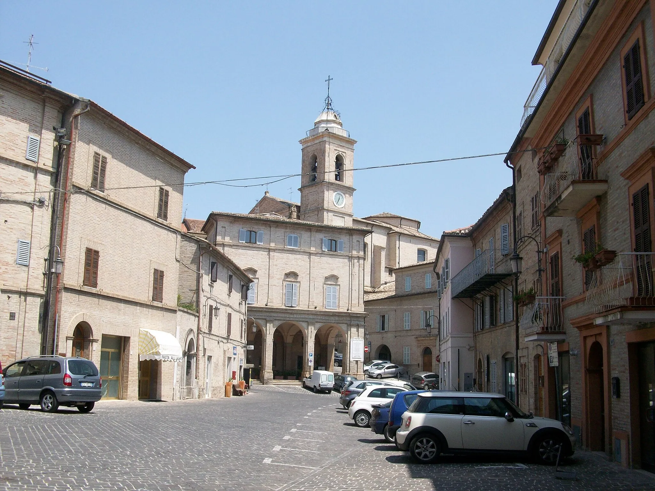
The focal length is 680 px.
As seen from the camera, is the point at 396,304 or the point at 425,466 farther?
the point at 396,304

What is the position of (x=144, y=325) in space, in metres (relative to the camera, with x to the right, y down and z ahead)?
(-7.97, 3.47, 29.55)

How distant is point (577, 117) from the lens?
1664 centimetres

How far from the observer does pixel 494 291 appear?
29891 millimetres

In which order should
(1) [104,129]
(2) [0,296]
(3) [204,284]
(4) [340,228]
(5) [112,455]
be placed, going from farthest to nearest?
(4) [340,228] > (3) [204,284] > (1) [104,129] > (2) [0,296] > (5) [112,455]

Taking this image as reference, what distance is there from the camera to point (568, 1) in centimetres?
1878

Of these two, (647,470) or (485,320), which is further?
(485,320)

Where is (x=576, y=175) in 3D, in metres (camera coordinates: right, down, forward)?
(5.61, -1.58, 15.32)

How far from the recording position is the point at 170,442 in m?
14.5

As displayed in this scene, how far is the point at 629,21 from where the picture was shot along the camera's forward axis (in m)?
12.9

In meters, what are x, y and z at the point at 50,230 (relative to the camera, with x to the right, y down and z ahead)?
(-9.82, -0.54, 24.08)

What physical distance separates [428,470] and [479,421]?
1584 millimetres

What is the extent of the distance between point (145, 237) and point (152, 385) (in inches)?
261

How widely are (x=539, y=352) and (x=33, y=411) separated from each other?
49.6 feet

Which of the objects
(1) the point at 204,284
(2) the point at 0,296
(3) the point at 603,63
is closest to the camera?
(3) the point at 603,63

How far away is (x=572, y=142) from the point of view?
1551 centimetres

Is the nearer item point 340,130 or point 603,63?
point 603,63

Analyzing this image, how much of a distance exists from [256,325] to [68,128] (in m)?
39.5

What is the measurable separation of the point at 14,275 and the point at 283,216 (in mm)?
53253

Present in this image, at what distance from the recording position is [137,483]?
966cm

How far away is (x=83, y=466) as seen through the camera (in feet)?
34.8

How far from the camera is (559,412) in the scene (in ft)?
43.7

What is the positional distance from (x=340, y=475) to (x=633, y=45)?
9589 millimetres
